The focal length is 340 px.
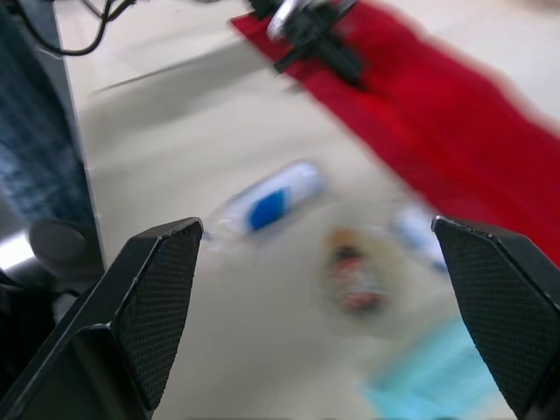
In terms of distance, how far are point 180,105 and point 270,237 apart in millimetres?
195

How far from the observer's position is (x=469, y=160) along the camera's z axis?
30.9 centimetres

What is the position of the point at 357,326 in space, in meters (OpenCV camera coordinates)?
(0.052, 0.079, 0.232)

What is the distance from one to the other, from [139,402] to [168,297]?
20mm

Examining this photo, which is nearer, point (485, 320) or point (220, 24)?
point (485, 320)

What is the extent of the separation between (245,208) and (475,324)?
197 millimetres

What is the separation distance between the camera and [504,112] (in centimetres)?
34.3

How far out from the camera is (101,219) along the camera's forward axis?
0.952 feet

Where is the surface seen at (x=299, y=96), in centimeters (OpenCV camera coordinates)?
(2.0, -12.4, 37.4)

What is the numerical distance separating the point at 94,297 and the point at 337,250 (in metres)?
0.21

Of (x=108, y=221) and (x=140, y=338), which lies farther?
(x=108, y=221)

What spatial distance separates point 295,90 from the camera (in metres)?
0.38

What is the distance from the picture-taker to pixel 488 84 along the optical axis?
1.211ft

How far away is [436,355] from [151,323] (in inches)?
7.27

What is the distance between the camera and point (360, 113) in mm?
352

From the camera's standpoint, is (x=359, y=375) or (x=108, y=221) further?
(x=108, y=221)

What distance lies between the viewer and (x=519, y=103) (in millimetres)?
358

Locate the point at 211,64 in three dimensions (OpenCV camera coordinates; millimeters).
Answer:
(-84, -175, 410)

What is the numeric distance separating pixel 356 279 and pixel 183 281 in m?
0.17

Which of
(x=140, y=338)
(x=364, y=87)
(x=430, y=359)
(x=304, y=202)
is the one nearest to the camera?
(x=140, y=338)

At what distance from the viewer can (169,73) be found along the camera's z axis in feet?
1.32

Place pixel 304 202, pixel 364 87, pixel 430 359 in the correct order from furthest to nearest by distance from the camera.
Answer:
pixel 364 87 > pixel 304 202 > pixel 430 359

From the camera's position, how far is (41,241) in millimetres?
406
